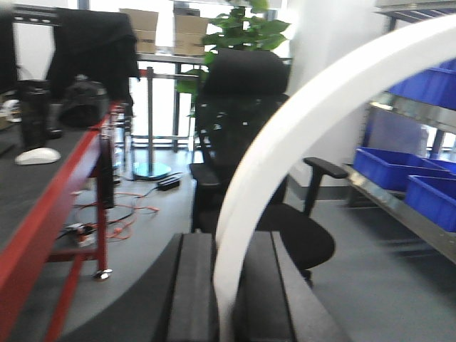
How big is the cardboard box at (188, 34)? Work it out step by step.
Physical span ≈ 19.1 cm
Edge pixels: (175, 34), (203, 36)
Span in pixels = √((203 − 175)² + (36 − 34)²) = 28 px
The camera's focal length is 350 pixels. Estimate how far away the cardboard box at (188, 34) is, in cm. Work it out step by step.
Distance from the camera = focal length × physical span ÷ span in pixels = 350 × 19.1 ÷ 28 = 238.8 cm
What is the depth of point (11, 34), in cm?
113.4
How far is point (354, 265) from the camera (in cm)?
186.3
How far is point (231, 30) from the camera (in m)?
2.456
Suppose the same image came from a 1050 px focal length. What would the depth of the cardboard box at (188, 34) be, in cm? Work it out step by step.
Distance from the camera = focal length × physical span ÷ span in pixels = 1050 × 19.1 ÷ 28 = 716.2 cm
